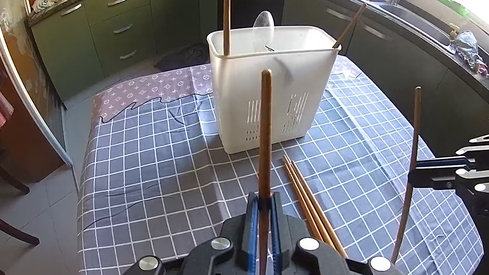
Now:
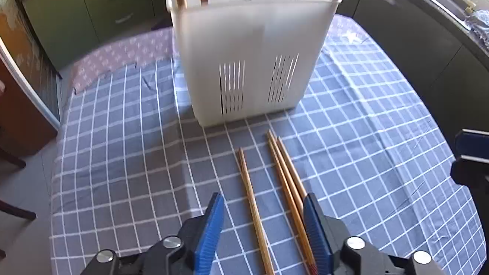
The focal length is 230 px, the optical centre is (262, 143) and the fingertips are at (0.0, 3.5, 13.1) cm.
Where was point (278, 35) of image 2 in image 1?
[294, 78]
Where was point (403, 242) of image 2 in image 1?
[403, 241]
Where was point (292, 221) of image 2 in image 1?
[308, 227]
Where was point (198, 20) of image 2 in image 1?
[237, 66]
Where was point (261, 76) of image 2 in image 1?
[279, 112]
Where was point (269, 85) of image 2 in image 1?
[284, 119]
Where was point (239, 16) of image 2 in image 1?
[265, 63]
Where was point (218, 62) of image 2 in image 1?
[248, 99]
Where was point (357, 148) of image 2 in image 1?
[357, 167]
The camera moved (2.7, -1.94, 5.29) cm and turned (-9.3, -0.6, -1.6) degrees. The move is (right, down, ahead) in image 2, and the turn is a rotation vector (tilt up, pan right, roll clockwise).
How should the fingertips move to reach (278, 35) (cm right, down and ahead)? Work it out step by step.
In image 1: (294, 78)
Lens distortion: small
Without the rotation = (294, 78) rotated by (9.3, 0.6, 1.6) degrees = (301, 36)
Disparity in x = 301 - 278 = 23 px
Pixels from centre = 301 - 262 = 39 px
Depth = (focal length × move right - pixels from centre × move ahead) / disparity = (230 × 2.7 - 39 × 5.29) / 23 = (621 - 206.31) / 23 = 414.69 / 23 = 18.0 cm
Right of the camera ≈ 1.4 cm
Down from the camera ≈ -9.2 cm
From the fingertips = (right, down, depth) - fingertips = (1.4, -9.2, 18.0) - (0.0, 3.5, 13.1) = (1.4, -12.7, 4.9) cm
If I closed now, would that point be between the fingertips? no
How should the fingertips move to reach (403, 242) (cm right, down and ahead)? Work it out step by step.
In image 1: (403, 241)
Lens distortion: too large to triangulate
Depth by eye ≈ 22.0 cm
Right of the camera ≈ 16.9 cm
Down from the camera ≈ 12.0 cm
From the fingertips = (right, down, depth) - fingertips = (16.9, 12.0, 22.0) - (0.0, 3.5, 13.1) = (16.9, 8.5, 8.9) cm
If I closed now, would that point be between the fingertips? no
